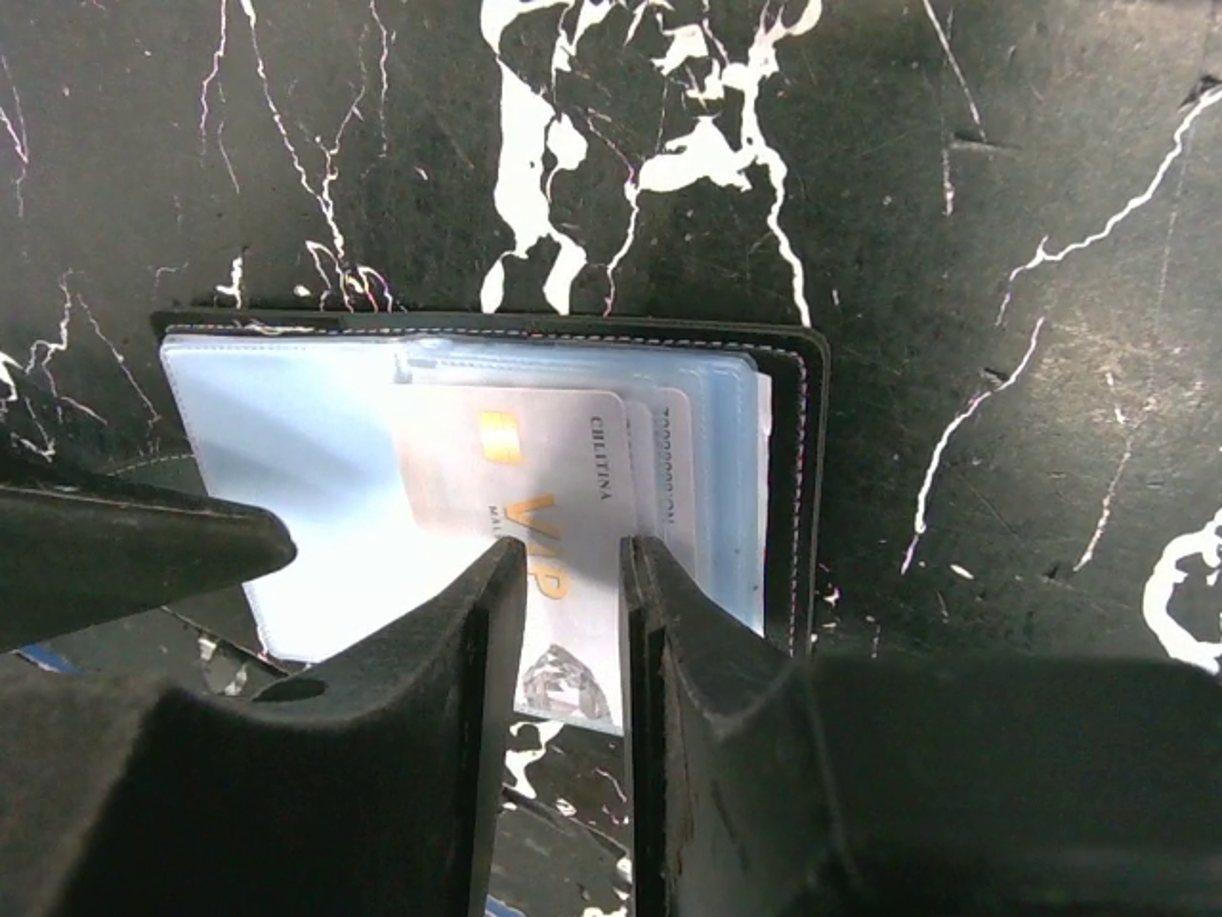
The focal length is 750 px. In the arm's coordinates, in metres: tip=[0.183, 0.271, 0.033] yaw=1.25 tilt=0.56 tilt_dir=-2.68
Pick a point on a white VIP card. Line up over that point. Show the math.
White VIP card: pixel (524, 463)
Spot straight below the gripper: (588, 529)
Gap right in the picture ≈ -0.014 m
Gap up in the picture ≈ 0.013 m
Picture right, in the arm's axes = (cos(yaw), sin(yaw)) = (cos(1.25), sin(1.25)) = (0.315, 0.949)
Picture up, in the arm's axes = (-sin(yaw), cos(yaw)) = (-0.949, 0.315)
Move = gap right × picture right + gap up × picture up = -0.014 × (0.315, 0.949) + 0.013 × (-0.949, 0.315) = (-0.017, -0.009) m
Goal = tip + move = (0.183, 0.271) + (-0.017, -0.009) = (0.166, 0.262) m
Distance to move = √((-0.017)² + (-0.009)²) = 0.019 m
Already lined up (within 0.02 m)? 0.019 < 0.02, so yes
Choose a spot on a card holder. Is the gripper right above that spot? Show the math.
Card holder: pixel (791, 354)
Spot straight below the gripper: (588, 529)
Gap right in the picture ≈ 0.035 m
Gap up in the picture ≈ 0.040 m
Picture right, in the arm's axes = (cos(yaw), sin(yaw)) = (cos(1.25), sin(1.25)) = (0.315, 0.949)
Picture up, in the arm's axes = (-sin(yaw), cos(yaw)) = (-0.949, 0.315)
Move = gap right × picture right + gap up × picture up = 0.035 × (0.315, 0.949) + 0.040 × (-0.949, 0.315) = (-0.027, 0.046) m
Goal = tip + move = (0.183, 0.271) + (-0.027, 0.046) = (0.156, 0.317) m
Distance to move = √((-0.027)² + 0.046²) = 0.053 m
Lined up (within 0.02 m)? 0.053 ≥ 0.02, so no
